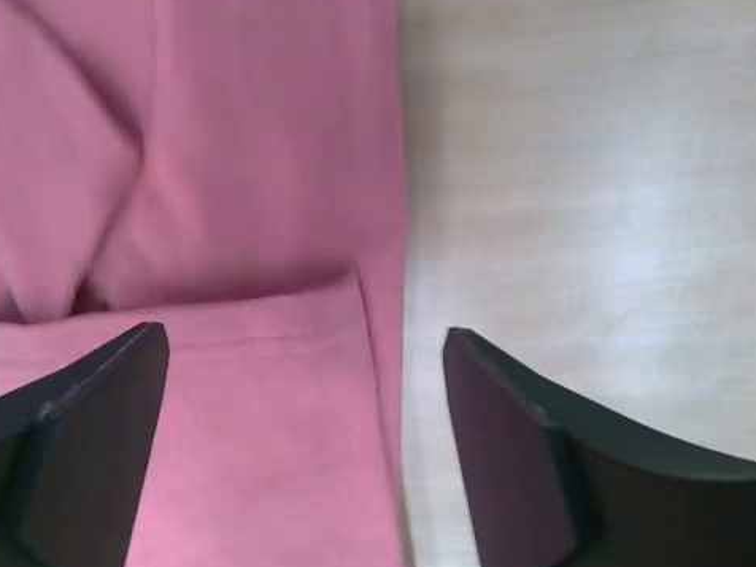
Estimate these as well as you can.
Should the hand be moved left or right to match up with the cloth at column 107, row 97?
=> left
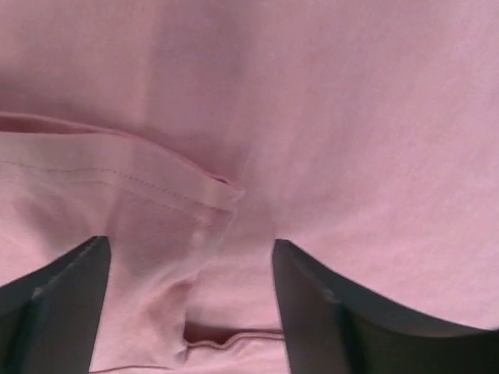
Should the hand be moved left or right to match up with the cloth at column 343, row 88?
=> right
